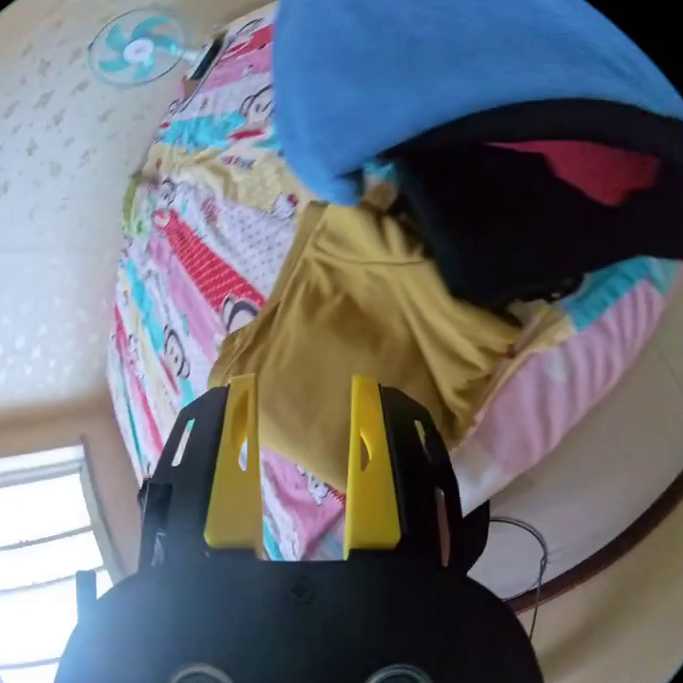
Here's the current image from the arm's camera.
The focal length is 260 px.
| viewer distance to point <87, 383> | 1.22 m. |
| distance camera to point <221, 493> | 0.06 m. |
| dist point <87, 383> to point <113, 206> | 1.19 m. |
| point <129, 192> ↔ point <72, 287> distance | 0.61 m. |
| point <185, 311> depth estimate | 0.53 m. |
